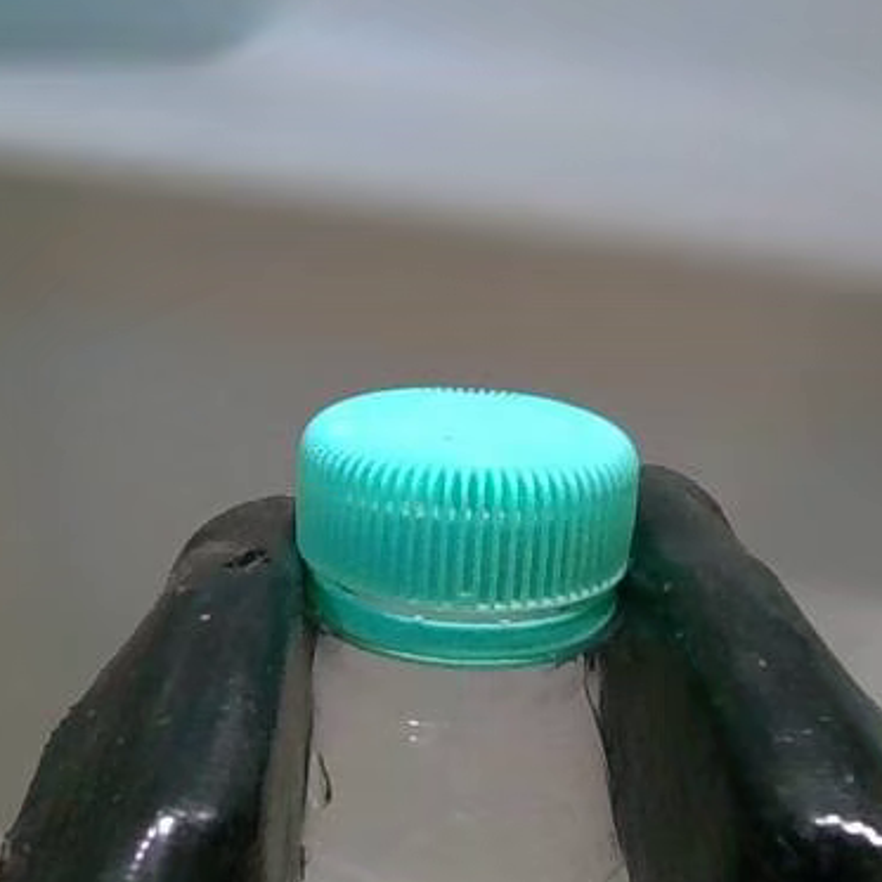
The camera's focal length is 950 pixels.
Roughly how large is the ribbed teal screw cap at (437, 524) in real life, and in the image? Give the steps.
Real size ≈ 2.8 cm
Edges: (296, 513), (629, 540)
Size in the image = √((629 - 296)² + (540 - 513)²) = 334 px
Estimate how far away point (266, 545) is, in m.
0.081
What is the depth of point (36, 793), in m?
0.062
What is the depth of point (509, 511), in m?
0.072
